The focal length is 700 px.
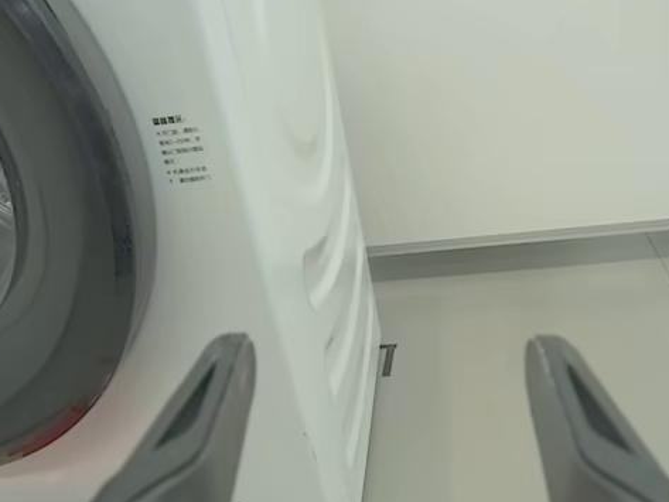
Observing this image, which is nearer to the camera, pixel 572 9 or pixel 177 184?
pixel 177 184

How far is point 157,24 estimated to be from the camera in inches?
15.59

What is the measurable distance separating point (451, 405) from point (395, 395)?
7.4 centimetres

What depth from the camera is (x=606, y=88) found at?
3.054 feet

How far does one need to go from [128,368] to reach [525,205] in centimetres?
69.0

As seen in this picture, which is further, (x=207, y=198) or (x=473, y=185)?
(x=473, y=185)

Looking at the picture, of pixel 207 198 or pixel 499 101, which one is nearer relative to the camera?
pixel 207 198

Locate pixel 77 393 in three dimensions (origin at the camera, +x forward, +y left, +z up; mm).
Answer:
(477, 176, -96)

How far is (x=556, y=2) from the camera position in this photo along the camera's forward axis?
0.884 m

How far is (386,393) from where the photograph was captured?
0.875 meters

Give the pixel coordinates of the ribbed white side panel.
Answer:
(292, 136)

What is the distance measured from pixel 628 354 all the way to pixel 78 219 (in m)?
0.696

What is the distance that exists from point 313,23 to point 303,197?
20.7 centimetres

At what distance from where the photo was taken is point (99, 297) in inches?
17.39

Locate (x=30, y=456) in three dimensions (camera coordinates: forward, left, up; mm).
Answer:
(566, 247, -165)

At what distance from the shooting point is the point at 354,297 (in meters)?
0.778

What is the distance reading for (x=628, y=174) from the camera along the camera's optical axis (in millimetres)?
989

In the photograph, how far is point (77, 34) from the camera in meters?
0.387
